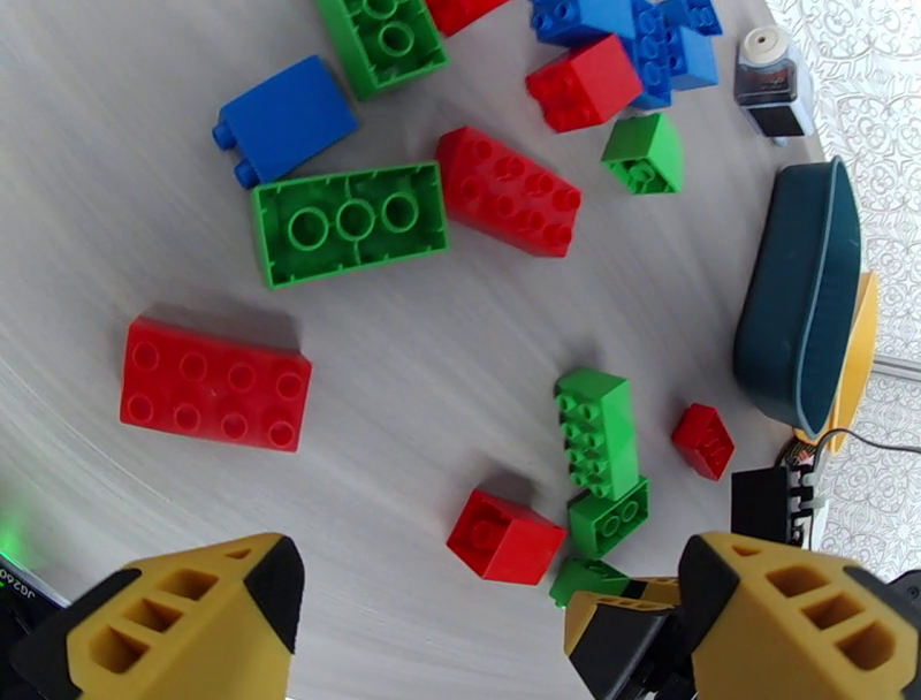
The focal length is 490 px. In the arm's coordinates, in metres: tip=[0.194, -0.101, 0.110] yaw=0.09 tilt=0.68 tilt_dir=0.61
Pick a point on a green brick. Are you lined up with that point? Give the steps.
Green brick: pixel (330, 225)
Going straight down, the gripper lands at: (320, 431)
Offset right in the picture ≈ 0.001 m
Offset up in the picture ≈ 0.074 m
Picture right, in the arm's axes = (cos(yaw), sin(yaw)) = (cos(0.09), sin(0.09)) = (0.996, 0.090)
Picture up, in the arm's axes = (-sin(yaw), cos(yaw)) = (-0.090, 0.996)
Move = offset right * picture right + offset up * picture up = 0.001 * (0.996, 0.090) + 0.074 * (-0.090, 0.996) = (-0.006, 0.074) m
Target = tip + move = (0.194, -0.101) + (-0.006, 0.074) = (0.188, -0.027) m
Length of the move = sqrt((-0.006)^2 + 0.074^2) = 0.074 m
Lined up (within 0.02 m)? 0.074 >= 0.02, so no
